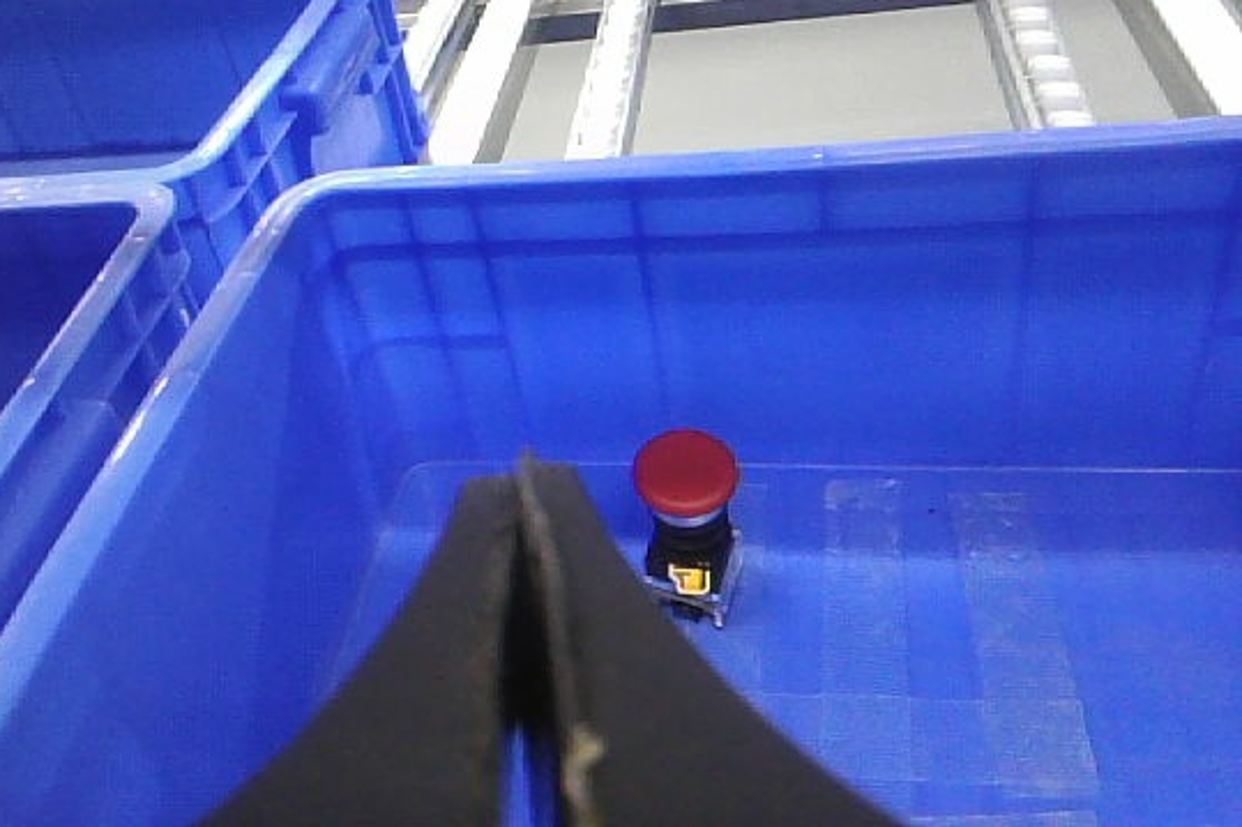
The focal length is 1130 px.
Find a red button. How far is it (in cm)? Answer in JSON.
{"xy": [685, 475], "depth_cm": 40.2}
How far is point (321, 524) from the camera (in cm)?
44.5
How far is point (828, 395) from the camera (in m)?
0.457
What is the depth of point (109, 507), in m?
0.325
